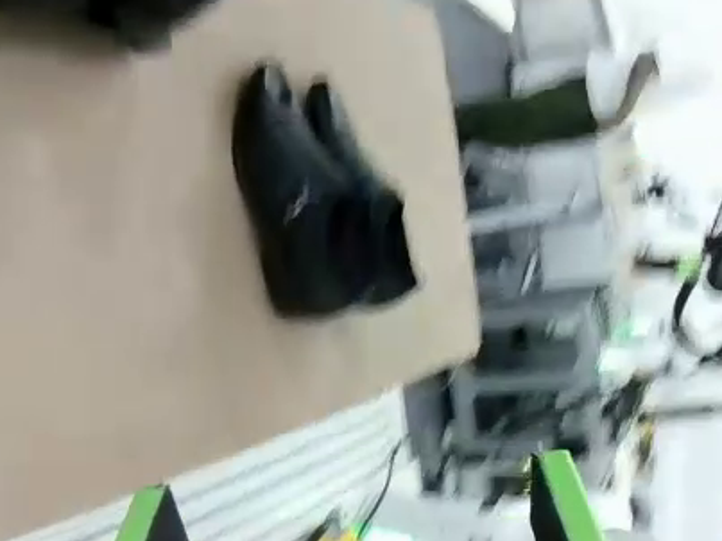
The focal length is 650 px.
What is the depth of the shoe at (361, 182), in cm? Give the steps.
True size ≈ 25.5 cm
Opposite edges: (332, 90), (399, 298)
Size in the image = √((399 - 332)² + (298 - 90)²) = 219 px
Depth = focal length × true size / size in the image = 650 × 25.5 / 219 = 75.7 cm
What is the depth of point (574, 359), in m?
2.741
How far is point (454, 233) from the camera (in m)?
1.063
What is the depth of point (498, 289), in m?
3.132
